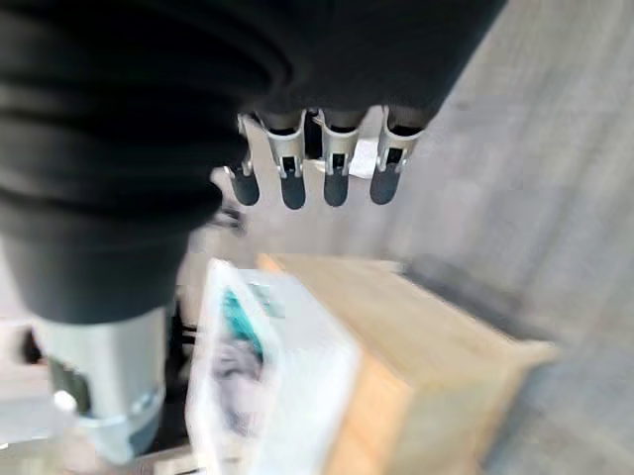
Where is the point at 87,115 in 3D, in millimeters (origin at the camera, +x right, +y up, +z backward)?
(-31, 20, -45)

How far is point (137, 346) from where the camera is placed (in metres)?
0.07

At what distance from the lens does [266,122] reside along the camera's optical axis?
0.428 ft

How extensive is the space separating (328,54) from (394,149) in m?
0.08

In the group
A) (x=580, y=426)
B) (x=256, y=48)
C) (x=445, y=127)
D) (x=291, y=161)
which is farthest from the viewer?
(x=445, y=127)

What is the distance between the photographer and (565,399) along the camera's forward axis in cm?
47.6

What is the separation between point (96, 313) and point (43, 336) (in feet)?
0.06

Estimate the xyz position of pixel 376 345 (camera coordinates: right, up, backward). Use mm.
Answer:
(85, -106, -355)

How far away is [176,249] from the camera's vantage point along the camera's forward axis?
0.224 ft

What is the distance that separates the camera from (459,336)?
431 millimetres

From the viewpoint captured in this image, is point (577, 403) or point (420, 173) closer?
point (577, 403)

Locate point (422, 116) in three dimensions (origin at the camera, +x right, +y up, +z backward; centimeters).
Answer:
(4.1, 4.7, -10.7)

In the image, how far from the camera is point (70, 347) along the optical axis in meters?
0.07

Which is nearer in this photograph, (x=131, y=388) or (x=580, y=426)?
(x=131, y=388)

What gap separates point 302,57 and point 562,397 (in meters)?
0.64

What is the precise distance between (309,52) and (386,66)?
0.02 meters

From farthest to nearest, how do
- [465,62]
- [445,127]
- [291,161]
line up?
[445,127], [291,161], [465,62]

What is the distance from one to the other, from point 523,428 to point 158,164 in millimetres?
684

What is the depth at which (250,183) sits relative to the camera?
172 millimetres

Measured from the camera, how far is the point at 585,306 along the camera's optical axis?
45.7 centimetres

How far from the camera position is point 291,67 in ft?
0.21

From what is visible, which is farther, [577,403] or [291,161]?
[577,403]

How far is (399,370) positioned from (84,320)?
12.35 inches
